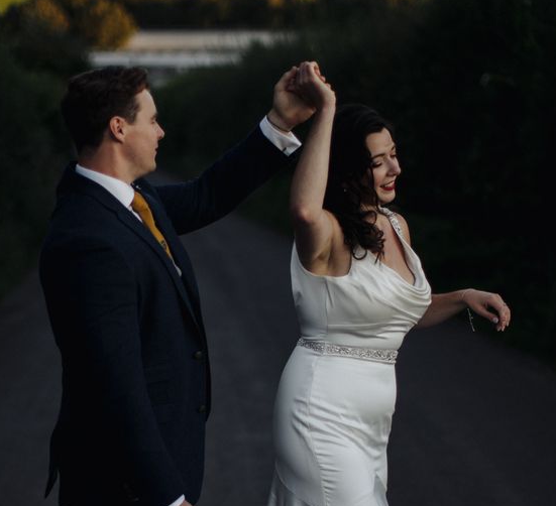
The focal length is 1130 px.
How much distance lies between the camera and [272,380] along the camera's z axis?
958 cm

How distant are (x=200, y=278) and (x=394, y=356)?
1266 cm

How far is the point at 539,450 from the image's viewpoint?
743cm

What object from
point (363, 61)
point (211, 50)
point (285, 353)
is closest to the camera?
point (285, 353)

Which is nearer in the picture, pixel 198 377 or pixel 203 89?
pixel 198 377

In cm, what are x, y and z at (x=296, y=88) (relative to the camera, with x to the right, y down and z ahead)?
(6, -52, 358)

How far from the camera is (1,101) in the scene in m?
18.1

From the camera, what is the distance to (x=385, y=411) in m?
3.90

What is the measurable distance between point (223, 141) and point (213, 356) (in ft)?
110

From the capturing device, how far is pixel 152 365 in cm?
327

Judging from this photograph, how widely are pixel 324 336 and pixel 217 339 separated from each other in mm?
7729

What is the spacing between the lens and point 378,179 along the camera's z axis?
3.83m

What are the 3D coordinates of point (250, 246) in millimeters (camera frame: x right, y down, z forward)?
(-521, -126, 21642)

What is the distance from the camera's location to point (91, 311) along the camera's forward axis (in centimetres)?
305

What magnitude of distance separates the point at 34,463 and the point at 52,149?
20.3m

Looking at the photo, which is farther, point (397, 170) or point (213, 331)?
point (213, 331)

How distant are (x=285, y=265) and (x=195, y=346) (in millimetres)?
15332

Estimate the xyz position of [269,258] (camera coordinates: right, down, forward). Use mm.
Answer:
(-139, 95, 19481)

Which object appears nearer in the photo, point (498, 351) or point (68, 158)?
point (498, 351)

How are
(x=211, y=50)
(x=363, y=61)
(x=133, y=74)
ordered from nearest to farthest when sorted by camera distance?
(x=133, y=74)
(x=363, y=61)
(x=211, y=50)

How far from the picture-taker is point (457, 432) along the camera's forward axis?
7884mm

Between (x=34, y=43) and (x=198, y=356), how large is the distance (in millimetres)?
34111

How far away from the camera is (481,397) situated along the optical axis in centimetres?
892
